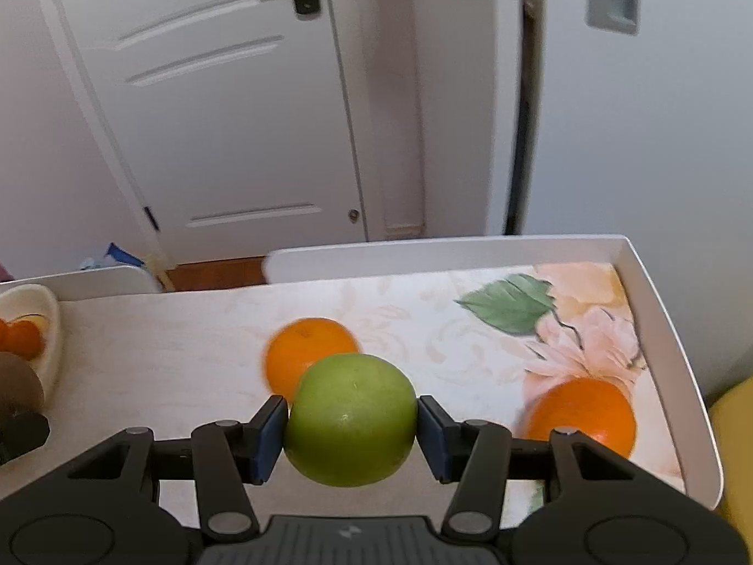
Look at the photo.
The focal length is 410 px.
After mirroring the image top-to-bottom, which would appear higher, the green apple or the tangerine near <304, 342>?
the green apple
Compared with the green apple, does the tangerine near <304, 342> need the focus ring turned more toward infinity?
yes
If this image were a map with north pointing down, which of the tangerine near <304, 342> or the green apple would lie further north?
the green apple
